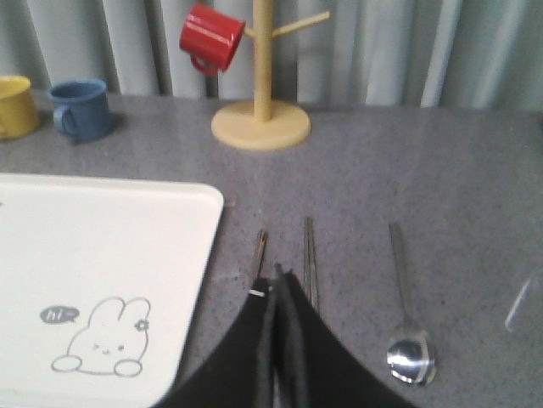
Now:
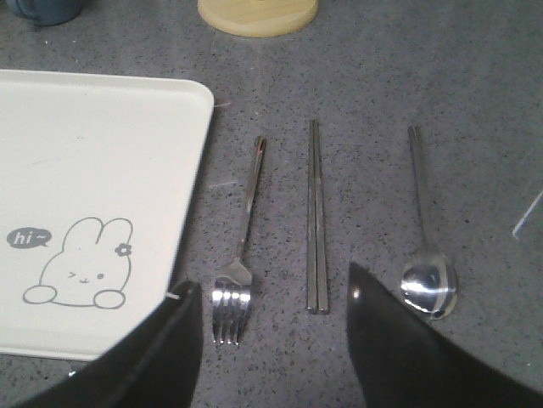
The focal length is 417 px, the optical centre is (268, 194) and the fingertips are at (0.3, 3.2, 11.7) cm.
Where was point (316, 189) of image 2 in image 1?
[310, 273]
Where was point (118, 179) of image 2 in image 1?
[139, 265]
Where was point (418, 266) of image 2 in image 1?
[402, 341]
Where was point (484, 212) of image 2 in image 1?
[458, 295]
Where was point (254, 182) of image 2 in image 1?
[257, 268]
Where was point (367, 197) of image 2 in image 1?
[355, 281]
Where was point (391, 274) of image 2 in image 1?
[378, 348]
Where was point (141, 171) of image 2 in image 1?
[159, 258]
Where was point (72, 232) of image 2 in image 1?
[97, 310]
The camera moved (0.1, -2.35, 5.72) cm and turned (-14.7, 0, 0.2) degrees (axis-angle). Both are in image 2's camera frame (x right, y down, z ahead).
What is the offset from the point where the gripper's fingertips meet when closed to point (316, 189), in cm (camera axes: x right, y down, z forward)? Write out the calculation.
Same point in image 1: (310, 273)
Lens distortion: small
With the camera's turn undone = (310, 273) rotated by (14.7, 0, -0.2) degrees = (309, 165)
Shift in y = 165 - 189 = -24 px
Pixels from centre = 165 - 194 = -29 px
Depth = (focal length * move down - pixels from centre * move ahead) / shift = (417 * (-2.35) - (-29) * 5.72) / (-24) = (-979.95 - (-165.88)) / (-24) = -814.07 / (-24) = 33.9 cm
Right of the camera = (x - centre x) * depth / focal length = (316 - 268) * 33.9 / 417 = 3.9 cm
Down from the camera = (y - centre y) * depth / focal length = (189 - 194) * 33.9 / 417 = -0.4 cm
Offset = (right, down, depth) - fingertips = (3.9, -0.4, 33.9) - (0.3, 3.2, 11.7) = (3.6, -3.6, 22.2) cm
Between the fingers? no
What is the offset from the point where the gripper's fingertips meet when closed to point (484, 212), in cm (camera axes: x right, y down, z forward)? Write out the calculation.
Same point in image 1: (458, 295)
Lens distortion: small
With the camera's turn undone = (458, 295) rotated by (14.7, 0, -0.2) degrees = (453, 185)
Shift in x = 453 - 484 = -31 px
Pixels from centre = 453 - 268 = 185 px
Depth = (focal length * move right - pixels from centre * move ahead) / shift = (417 * 0.1 - 185 * 5.72) / (-31) = (41.7 - 1058.2) / (-31) = -1016.5 / (-31) = 32.8 cm
Right of the camera ~ 16.8 cm
Down from the camera ~ 1.5 cm
Offset = (right, down, depth) - fingertips = (16.8, 1.5, 32.8) - (0.3, 3.2, 11.7) = (16.5, -1.7, 21.1) cm
Between the fingers? no
